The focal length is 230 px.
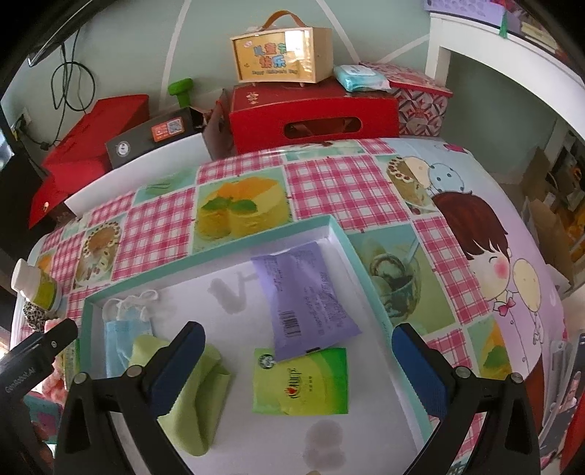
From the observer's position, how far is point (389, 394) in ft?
0.444

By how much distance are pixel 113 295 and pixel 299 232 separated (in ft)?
0.688

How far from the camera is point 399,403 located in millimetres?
130

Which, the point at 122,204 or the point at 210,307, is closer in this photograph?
the point at 210,307

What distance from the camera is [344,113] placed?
34.7 centimetres

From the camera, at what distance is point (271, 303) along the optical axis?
16.5 cm

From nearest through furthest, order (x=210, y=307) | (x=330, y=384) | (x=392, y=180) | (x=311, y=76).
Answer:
(x=330, y=384)
(x=210, y=307)
(x=392, y=180)
(x=311, y=76)

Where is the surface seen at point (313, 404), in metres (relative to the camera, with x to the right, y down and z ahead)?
(0.011, 0.092, 0.119)

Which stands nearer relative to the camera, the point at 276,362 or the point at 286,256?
the point at 276,362

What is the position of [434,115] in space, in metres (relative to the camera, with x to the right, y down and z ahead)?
(0.346, -0.356, 0.400)

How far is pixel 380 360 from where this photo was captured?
0.149 m

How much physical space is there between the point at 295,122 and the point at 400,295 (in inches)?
13.18

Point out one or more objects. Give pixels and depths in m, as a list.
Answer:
- white floor (370, 377): 0.144 m
- green tissue packet (301, 384): 0.126 m
- folded light-green cloth (199, 398): 0.134 m
- barcode (290, 324): 0.148 m

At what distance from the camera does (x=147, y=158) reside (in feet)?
0.996

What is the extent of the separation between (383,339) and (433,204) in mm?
178

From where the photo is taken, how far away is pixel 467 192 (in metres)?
0.228

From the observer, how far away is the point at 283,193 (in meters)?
0.250

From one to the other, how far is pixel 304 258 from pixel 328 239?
0.115ft
